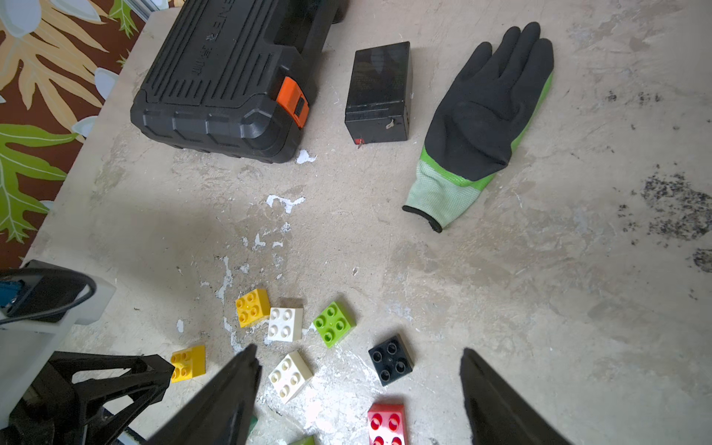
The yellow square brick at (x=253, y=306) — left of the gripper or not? Yep.
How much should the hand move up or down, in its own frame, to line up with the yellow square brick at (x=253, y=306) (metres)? Down by 0.127 metres.
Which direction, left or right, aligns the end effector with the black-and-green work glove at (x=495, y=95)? Right.
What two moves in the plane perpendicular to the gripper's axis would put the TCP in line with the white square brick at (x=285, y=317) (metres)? Left by 0.077 metres and down by 0.124 metres.
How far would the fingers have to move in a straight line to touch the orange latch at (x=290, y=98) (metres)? About 0.306 metres.
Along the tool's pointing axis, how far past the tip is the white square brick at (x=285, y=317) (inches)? About 5.5 inches.
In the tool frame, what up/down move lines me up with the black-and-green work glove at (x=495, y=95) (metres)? Up by 0.081 metres.
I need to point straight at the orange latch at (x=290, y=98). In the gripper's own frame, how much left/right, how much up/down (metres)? Left by 0.083 metres and up by 0.077 metres.
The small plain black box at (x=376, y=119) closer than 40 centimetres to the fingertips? Yep.
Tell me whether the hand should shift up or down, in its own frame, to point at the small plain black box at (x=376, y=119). Up.
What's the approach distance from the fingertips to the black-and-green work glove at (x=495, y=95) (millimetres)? About 243 millimetres.
